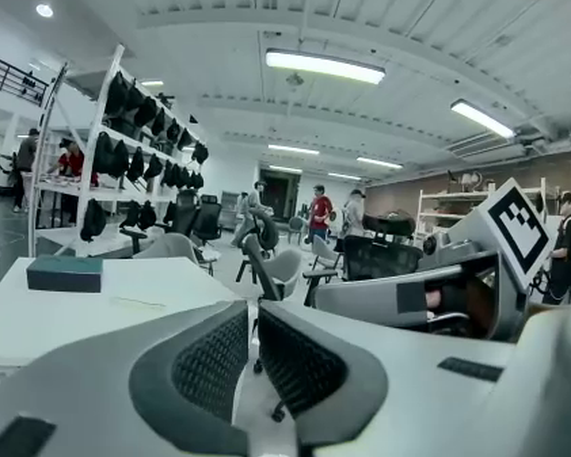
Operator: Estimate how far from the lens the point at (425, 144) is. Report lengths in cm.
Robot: 368.7
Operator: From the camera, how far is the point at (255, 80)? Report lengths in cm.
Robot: 263.5
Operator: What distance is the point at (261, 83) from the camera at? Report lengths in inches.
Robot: 106.0
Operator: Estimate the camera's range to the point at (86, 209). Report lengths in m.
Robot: 0.879
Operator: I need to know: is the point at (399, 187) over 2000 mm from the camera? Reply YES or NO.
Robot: YES.
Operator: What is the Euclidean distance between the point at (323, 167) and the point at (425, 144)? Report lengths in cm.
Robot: 225.4
